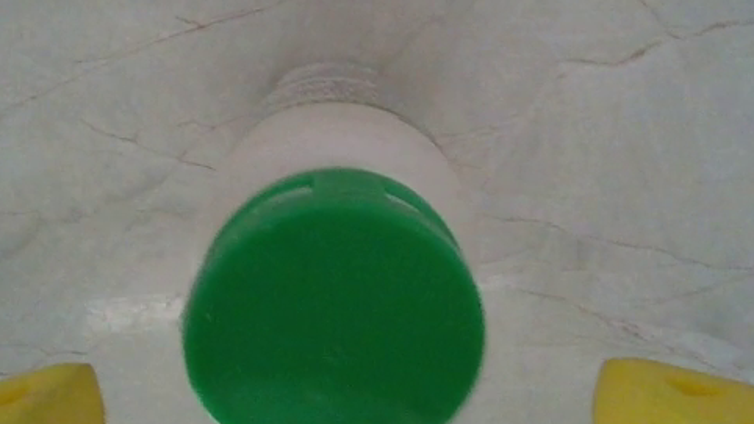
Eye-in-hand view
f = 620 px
gripper-frame offset to the green cap? Tell me briefly. 0.1in to the left, 0.7in up and 0.3in back to get there.
